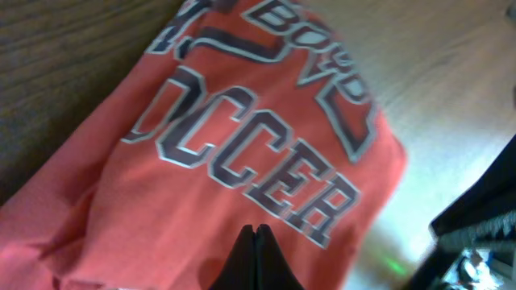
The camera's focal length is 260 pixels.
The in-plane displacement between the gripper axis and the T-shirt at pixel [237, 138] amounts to 12 mm left and 10 mm up.
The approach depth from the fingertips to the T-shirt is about 66 mm.
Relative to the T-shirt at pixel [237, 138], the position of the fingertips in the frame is lower.
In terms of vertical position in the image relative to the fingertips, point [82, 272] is further down.
